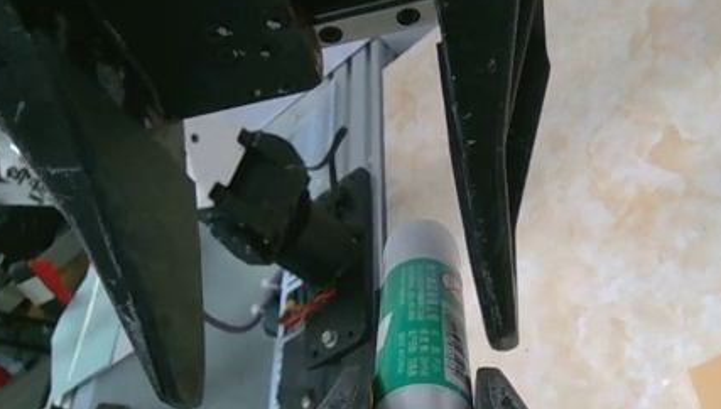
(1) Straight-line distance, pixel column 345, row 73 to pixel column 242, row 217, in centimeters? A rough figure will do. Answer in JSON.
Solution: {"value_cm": 36}
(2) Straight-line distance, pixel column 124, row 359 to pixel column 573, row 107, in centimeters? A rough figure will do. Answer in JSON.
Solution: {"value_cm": 60}
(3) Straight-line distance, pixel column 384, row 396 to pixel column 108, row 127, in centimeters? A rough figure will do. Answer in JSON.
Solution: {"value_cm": 8}
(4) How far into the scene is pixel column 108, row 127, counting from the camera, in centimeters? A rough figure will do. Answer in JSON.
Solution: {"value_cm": 15}
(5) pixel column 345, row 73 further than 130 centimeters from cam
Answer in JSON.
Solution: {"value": false}
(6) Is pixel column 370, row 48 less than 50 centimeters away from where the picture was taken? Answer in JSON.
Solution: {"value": false}
